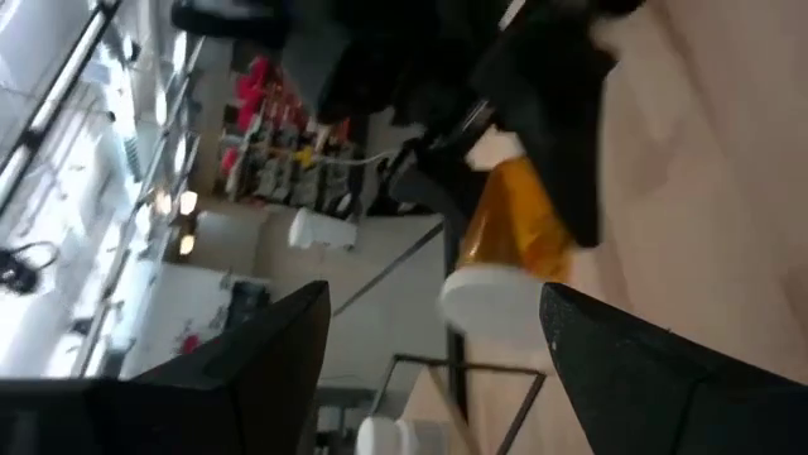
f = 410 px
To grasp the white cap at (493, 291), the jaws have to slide right.
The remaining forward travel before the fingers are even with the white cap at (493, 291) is 2.2 cm.
